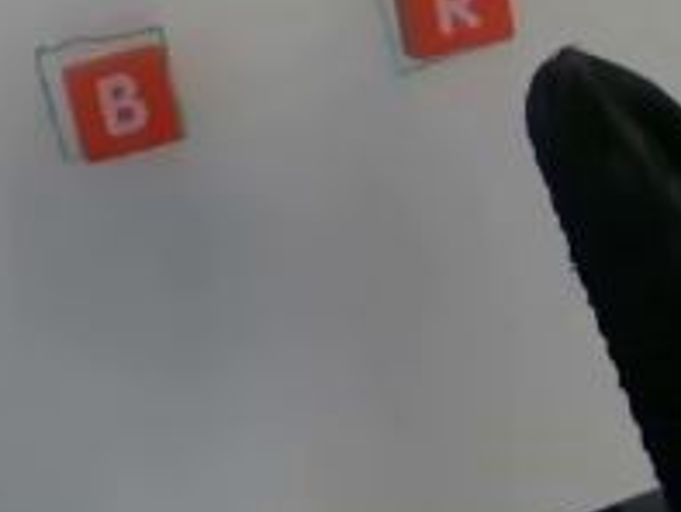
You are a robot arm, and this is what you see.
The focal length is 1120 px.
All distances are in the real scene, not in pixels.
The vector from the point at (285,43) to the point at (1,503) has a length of 17.3 centimeters.
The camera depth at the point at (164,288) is 36.0 centimeters.
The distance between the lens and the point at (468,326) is 40.1 centimeters.
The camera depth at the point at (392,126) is 37.5 centimeters.
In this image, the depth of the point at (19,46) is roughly 32.6 centimeters.
